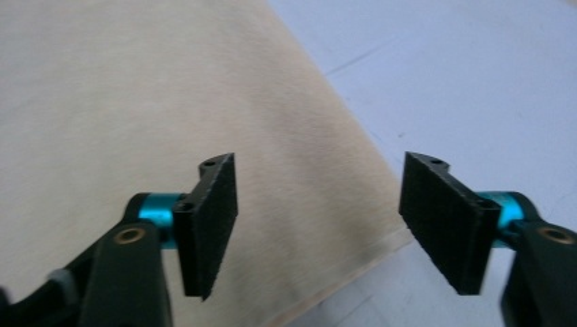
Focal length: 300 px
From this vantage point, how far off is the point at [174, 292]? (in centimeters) approximately 11.0 centimeters
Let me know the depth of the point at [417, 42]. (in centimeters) approximately 19.8 centimeters
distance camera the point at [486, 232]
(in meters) approximately 0.068 meters
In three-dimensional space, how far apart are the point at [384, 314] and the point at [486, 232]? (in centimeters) approximately 7.1 centimeters
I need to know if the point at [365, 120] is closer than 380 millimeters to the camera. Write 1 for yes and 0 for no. 1
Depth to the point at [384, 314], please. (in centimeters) approximately 12.2 centimeters
